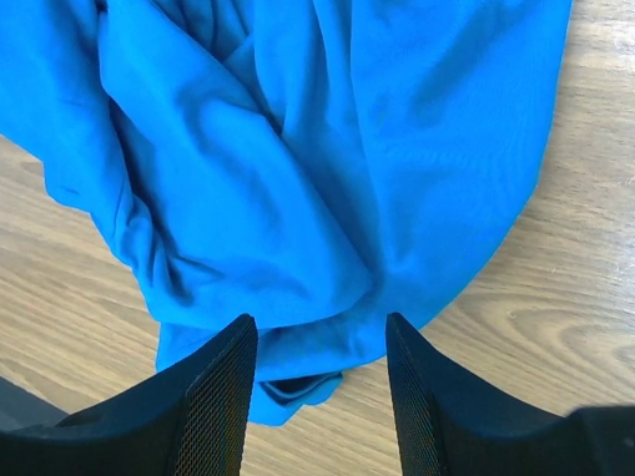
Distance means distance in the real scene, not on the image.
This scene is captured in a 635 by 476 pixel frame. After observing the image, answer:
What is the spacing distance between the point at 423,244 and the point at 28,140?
0.219 m

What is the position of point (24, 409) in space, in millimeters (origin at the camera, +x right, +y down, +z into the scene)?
(-227, 133, 381)

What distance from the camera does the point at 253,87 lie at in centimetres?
19.5

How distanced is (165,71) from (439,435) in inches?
5.82

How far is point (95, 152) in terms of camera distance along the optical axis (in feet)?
0.705

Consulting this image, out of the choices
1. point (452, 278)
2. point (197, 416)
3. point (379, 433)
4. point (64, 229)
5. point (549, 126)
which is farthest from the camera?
point (64, 229)

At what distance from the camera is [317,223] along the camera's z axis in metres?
0.182

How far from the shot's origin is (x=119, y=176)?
0.220m

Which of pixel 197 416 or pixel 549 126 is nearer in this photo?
pixel 197 416

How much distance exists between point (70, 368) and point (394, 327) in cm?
28.4

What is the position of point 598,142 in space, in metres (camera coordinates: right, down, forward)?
(0.092, -0.031, 0.159)

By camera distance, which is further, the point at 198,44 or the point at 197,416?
the point at 198,44

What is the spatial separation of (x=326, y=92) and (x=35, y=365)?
302mm

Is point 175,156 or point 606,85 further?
point 175,156

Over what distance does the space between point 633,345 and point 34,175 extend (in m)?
0.309

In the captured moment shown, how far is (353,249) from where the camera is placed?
0.622 ft

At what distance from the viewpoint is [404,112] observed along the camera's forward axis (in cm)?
15.7

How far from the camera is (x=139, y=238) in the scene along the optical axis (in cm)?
22.2

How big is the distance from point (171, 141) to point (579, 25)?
14.4cm

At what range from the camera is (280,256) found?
0.196 m

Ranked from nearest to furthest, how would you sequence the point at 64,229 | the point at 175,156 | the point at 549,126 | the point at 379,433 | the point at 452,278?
the point at 549,126 < the point at 452,278 < the point at 175,156 < the point at 379,433 < the point at 64,229

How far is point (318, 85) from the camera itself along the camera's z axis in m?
0.183

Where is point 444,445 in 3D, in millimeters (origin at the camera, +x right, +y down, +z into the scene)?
(19, 30, 70)
